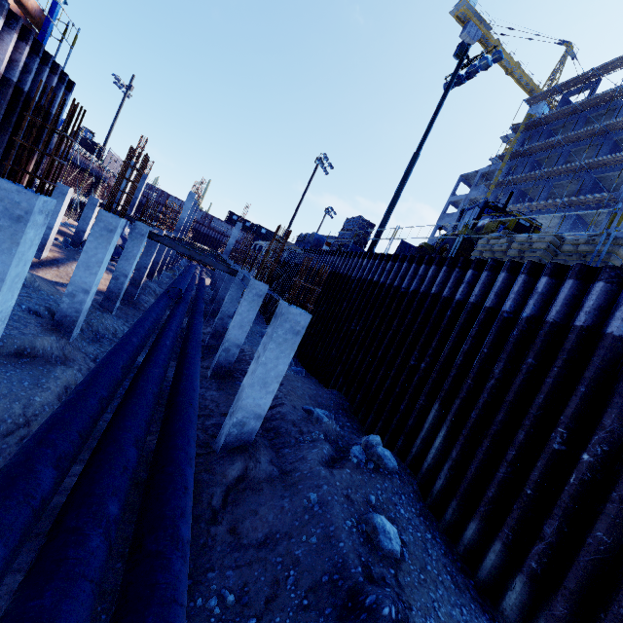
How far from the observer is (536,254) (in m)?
8.01

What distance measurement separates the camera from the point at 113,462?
168 inches

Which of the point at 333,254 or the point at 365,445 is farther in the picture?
the point at 333,254

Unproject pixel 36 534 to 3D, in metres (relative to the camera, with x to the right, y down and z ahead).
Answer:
(-4.28, 3.48, 4.85)

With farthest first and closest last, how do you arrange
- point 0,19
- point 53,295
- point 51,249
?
point 51,249 > point 53,295 > point 0,19

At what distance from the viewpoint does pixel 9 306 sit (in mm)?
5398

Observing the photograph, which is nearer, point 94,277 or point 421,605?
point 421,605

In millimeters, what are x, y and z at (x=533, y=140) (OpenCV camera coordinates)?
(28161, -21629, 39438)

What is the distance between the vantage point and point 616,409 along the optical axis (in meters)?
4.80

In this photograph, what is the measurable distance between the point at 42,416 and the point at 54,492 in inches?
159

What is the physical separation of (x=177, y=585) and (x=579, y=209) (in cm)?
4157

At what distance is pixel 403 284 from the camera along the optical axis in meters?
10.8

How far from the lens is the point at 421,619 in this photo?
14.1ft

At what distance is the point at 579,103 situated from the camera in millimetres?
34031

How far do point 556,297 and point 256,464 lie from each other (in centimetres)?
699

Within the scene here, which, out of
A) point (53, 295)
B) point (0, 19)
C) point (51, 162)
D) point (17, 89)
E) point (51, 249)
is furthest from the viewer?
point (51, 249)

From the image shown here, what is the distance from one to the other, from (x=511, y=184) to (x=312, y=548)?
47253 millimetres

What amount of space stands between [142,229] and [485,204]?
1523 centimetres

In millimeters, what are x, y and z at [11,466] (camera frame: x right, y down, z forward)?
(-3487, 1803, 3617)

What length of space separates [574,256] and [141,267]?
20111 millimetres

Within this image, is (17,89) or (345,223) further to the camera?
(345,223)

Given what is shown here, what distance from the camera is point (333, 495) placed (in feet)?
19.0

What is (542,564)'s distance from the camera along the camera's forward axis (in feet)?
16.1
